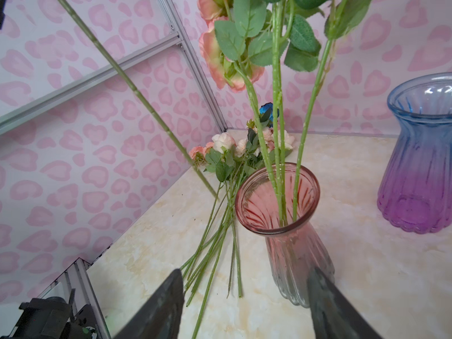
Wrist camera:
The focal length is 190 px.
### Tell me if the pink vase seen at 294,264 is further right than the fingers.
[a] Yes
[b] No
a

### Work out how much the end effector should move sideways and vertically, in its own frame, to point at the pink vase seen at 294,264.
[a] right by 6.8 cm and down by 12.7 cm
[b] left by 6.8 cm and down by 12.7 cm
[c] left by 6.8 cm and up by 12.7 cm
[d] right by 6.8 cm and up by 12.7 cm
a

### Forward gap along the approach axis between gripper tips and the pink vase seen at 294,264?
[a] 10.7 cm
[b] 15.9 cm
a

